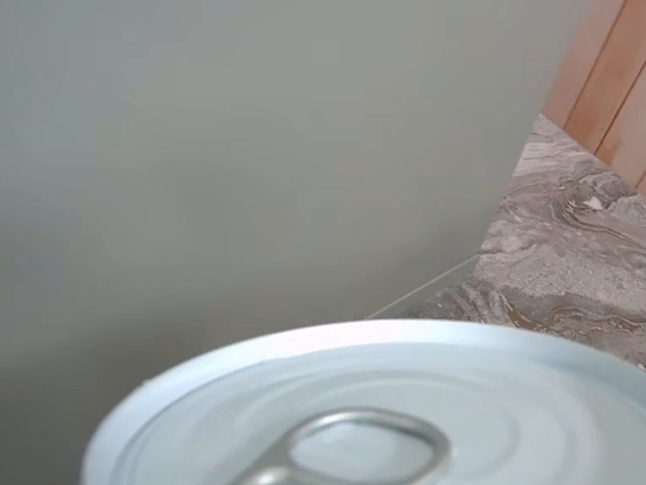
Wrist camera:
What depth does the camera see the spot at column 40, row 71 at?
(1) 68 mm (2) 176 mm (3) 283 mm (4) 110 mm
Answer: 2
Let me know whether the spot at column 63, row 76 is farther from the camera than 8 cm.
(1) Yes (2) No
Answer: 1
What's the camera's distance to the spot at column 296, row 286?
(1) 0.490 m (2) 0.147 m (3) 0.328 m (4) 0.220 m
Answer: 3
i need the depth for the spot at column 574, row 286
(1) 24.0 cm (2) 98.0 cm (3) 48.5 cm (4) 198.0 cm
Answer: 3
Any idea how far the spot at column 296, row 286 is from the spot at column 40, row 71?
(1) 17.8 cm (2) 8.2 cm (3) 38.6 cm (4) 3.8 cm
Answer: 1
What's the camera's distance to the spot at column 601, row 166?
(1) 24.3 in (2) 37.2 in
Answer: 1
